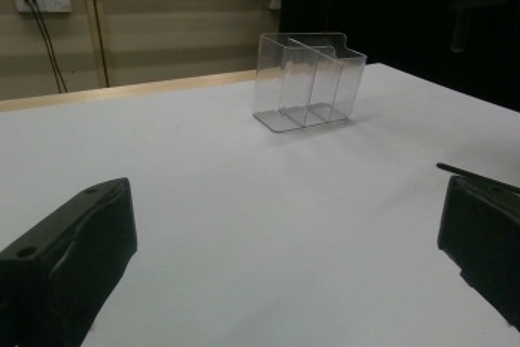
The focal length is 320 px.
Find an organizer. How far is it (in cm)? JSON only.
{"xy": [307, 82], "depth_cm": 36.8}
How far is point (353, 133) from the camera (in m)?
0.408
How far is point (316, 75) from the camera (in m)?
0.368
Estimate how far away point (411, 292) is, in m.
0.216
